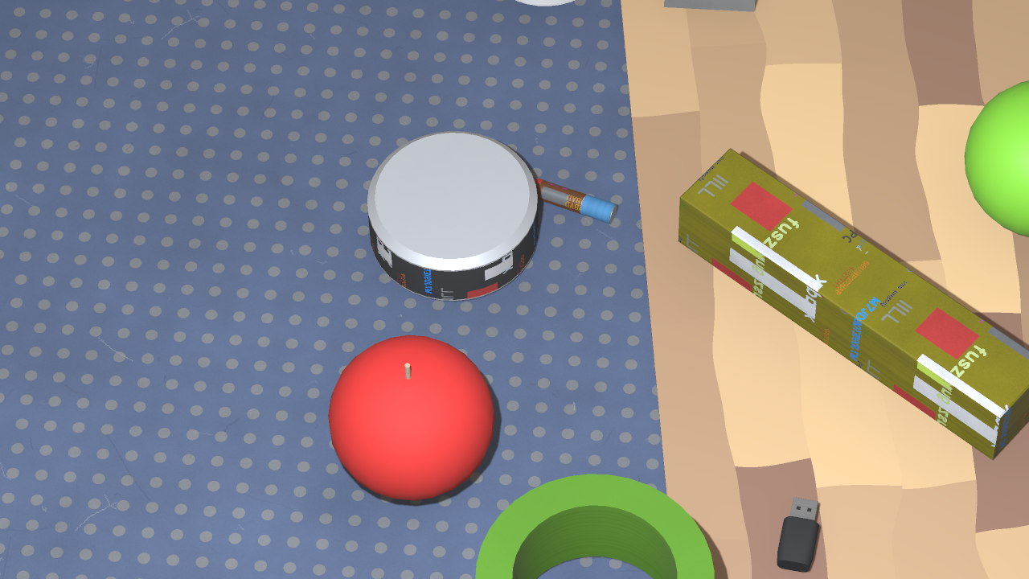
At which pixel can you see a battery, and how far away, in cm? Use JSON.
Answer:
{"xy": [575, 201], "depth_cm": 183.9}

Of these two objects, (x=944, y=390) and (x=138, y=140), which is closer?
(x=944, y=390)

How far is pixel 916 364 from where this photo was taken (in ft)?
5.733

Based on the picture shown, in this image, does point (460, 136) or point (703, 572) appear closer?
point (703, 572)

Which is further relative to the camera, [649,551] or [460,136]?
[460,136]

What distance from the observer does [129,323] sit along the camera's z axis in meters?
1.815

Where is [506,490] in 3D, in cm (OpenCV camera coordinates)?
(-0.4, 9.7, 175.8)

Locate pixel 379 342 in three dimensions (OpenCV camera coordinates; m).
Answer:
(-0.064, 0.025, 1.734)

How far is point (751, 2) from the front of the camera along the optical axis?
1908 millimetres

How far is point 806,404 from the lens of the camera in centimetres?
177.9

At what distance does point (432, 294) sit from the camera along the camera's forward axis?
1812mm

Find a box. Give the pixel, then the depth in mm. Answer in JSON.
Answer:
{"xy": [858, 301], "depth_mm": 1763}

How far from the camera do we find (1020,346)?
174.7cm

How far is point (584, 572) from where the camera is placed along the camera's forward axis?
173.2 cm

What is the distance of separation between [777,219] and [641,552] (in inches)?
7.43

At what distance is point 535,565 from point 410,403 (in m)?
0.098

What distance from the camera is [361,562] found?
173.7 centimetres

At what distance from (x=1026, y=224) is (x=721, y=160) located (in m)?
0.154

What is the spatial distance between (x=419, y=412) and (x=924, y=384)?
248 mm
